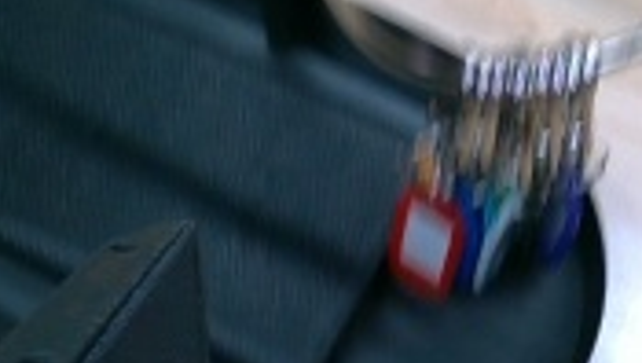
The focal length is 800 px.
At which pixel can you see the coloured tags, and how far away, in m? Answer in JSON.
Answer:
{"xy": [486, 218], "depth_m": 0.232}

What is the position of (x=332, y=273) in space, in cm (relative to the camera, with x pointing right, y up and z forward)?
(0.4, -2.9, 24.8)

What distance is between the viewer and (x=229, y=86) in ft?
0.95

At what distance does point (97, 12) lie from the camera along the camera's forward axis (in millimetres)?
308

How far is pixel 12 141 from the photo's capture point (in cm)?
28.5

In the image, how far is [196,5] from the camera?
31.3 centimetres

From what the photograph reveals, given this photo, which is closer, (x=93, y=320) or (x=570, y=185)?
(x=93, y=320)

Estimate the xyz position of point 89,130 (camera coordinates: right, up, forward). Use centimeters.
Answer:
(-7.8, 1.7, 28.6)

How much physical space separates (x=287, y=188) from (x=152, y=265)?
0.583ft

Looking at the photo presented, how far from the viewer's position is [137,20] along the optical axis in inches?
12.00

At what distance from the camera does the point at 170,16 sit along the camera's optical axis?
12.38 inches

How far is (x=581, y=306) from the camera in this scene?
246 millimetres

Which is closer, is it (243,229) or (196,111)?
(243,229)

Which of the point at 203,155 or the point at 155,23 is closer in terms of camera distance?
the point at 203,155

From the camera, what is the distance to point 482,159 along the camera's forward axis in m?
0.22

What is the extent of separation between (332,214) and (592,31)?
0.13m

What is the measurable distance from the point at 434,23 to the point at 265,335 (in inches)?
5.43

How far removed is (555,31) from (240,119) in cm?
12.3
